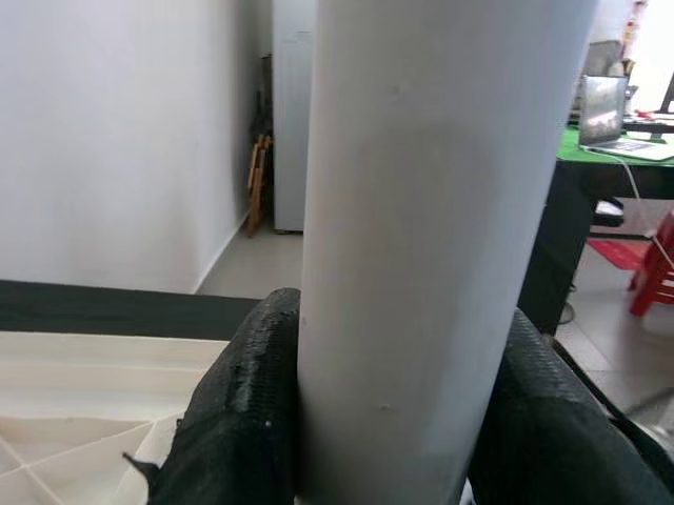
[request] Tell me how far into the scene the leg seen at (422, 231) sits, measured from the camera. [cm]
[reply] 5.4 cm
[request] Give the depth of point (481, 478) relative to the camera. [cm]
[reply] 6.6 cm
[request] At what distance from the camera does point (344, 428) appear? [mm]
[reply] 62 mm
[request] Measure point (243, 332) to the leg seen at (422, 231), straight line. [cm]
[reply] 3.6 cm
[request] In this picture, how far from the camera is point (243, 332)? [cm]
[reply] 7.3 cm
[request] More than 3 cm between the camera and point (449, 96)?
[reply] yes
